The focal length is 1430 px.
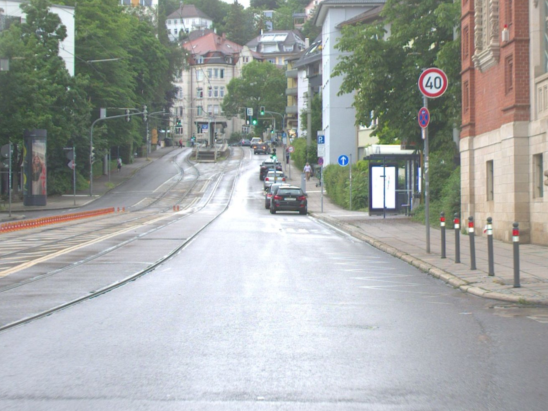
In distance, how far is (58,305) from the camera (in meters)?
16.2

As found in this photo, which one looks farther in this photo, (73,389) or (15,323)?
(15,323)

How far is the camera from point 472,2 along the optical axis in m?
44.7

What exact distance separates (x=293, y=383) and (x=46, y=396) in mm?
1713

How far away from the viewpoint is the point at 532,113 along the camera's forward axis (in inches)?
1218

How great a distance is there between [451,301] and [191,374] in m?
7.79

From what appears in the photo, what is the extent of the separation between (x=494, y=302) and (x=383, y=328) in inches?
182

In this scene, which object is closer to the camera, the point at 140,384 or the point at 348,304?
the point at 140,384

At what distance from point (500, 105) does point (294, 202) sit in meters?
36.8

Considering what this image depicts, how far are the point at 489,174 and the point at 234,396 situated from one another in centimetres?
2826

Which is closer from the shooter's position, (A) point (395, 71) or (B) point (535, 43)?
(B) point (535, 43)

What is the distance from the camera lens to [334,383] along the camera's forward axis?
977 centimetres

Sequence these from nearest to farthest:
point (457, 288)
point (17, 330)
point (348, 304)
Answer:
point (17, 330)
point (348, 304)
point (457, 288)

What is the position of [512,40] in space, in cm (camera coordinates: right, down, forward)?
(561, -386, 3346)

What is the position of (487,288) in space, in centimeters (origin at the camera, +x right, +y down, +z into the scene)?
(288, 111, 1924)

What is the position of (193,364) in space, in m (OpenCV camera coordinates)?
(-0.61, 1.20, 10.85)

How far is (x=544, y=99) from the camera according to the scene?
101ft

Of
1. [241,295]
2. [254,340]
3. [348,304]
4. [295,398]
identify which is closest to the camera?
[295,398]

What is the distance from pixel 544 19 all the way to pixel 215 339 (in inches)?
793

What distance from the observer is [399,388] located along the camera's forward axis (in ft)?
31.6

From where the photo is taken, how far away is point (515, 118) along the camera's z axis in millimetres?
32099

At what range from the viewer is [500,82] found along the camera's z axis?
116ft

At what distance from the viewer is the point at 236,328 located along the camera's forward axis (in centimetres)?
1343
